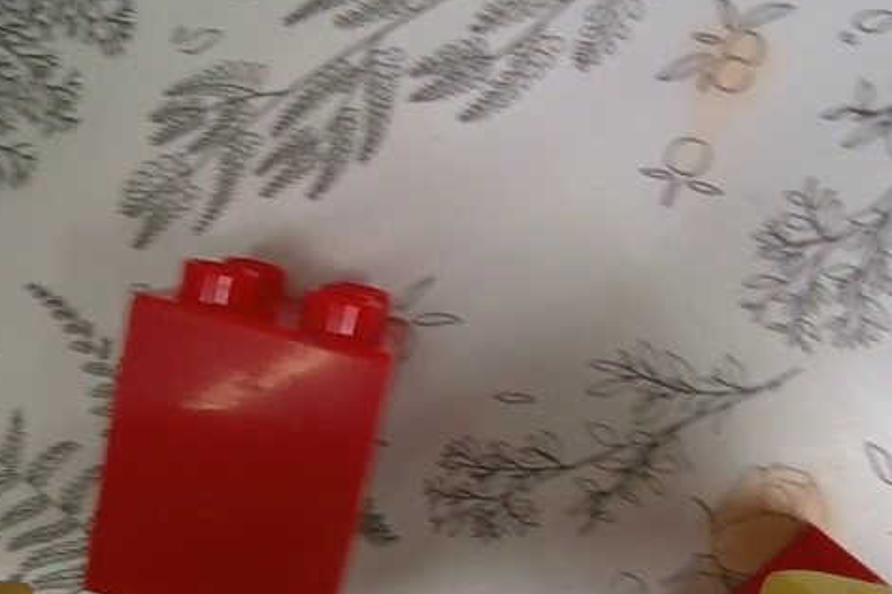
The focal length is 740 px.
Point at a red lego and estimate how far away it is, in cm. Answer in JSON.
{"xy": [251, 393], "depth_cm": 8.7}
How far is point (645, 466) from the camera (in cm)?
11.4
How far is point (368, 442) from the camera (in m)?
0.086
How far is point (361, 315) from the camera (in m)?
0.086
